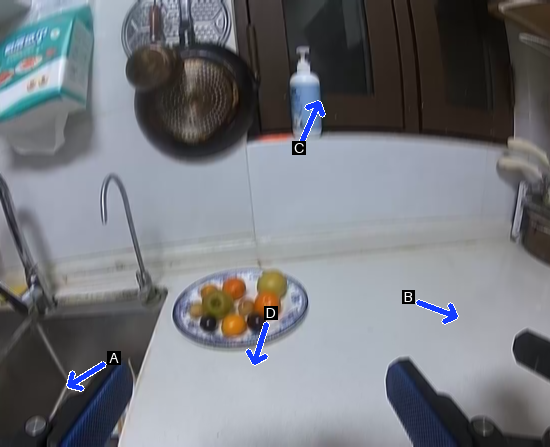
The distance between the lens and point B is 16 inches.
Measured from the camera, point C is 22 inches away.
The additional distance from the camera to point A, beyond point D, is 7 inches.
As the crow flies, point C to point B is 18 inches.
